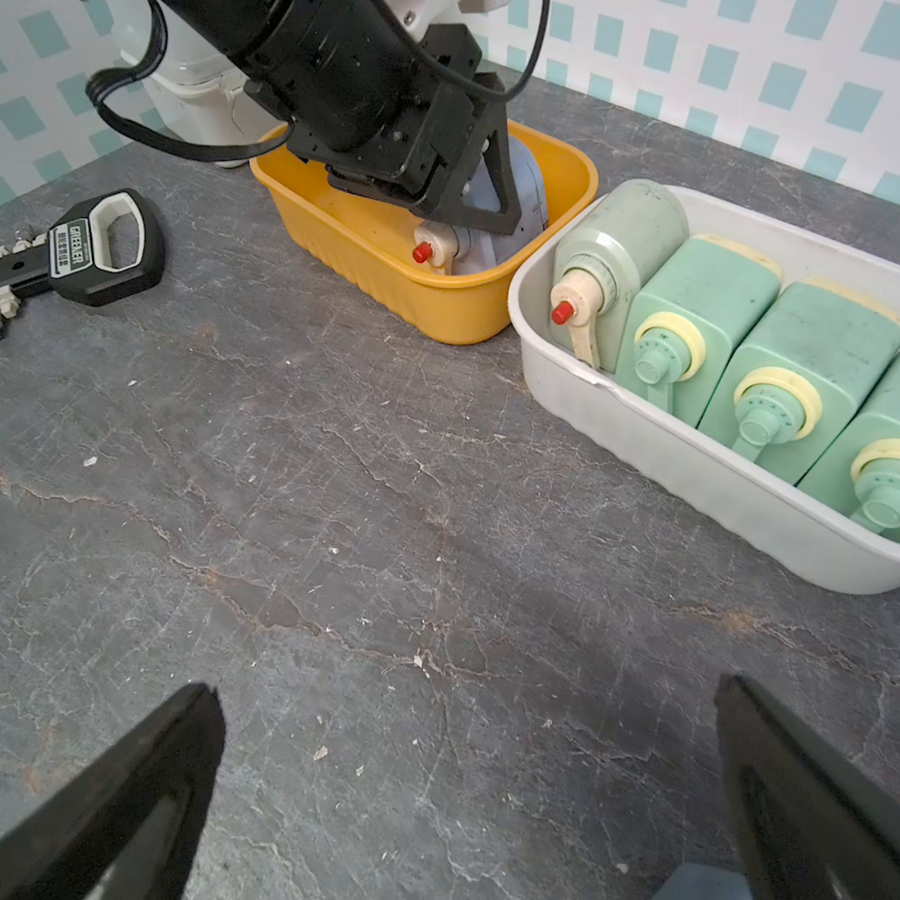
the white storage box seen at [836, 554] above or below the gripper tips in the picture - Above.
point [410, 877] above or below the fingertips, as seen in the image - Below.
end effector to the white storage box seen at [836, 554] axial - 11.0 cm.
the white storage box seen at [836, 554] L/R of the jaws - Right.
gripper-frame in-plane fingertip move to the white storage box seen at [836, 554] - Right by 15.8 cm, then down by 5.0 cm.
